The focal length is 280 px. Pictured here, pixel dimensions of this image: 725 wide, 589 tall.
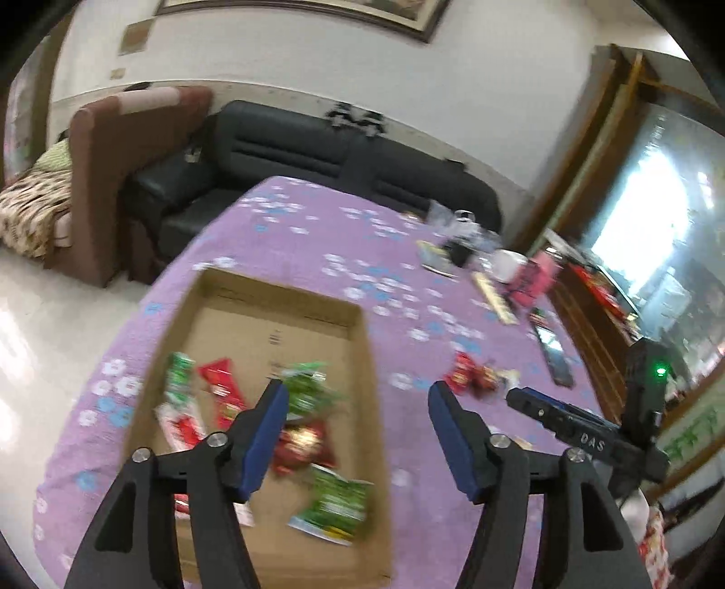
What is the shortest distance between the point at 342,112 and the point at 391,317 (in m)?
1.387

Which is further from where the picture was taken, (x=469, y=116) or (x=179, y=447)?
(x=469, y=116)

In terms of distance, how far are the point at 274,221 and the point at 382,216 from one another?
0.981 feet

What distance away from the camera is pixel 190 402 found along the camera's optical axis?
204 millimetres

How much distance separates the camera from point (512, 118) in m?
1.269

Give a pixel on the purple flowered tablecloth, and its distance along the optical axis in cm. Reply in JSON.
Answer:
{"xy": [290, 236], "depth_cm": 45.8}

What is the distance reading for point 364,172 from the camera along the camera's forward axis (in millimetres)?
1336

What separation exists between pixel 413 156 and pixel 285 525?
1647mm

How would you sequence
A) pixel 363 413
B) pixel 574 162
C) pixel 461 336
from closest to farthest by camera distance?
pixel 363 413
pixel 461 336
pixel 574 162

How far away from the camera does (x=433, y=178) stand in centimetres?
140.9

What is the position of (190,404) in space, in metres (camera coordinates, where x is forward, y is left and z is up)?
(0.202, 0.147, -0.080)

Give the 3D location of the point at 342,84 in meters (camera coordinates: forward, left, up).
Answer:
(1.211, 0.095, 1.317)

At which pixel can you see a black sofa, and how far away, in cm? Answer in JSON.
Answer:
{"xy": [316, 150], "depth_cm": 126.1}

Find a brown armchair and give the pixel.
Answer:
(122,150)

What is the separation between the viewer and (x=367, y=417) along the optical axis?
0.841 feet

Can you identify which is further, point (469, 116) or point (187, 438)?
point (469, 116)

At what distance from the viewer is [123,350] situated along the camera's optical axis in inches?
8.03

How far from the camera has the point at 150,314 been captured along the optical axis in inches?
9.71

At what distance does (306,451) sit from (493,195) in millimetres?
1806

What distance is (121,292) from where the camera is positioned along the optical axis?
1023mm

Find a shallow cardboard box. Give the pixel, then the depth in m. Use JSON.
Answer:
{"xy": [357, 344], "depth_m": 0.326}
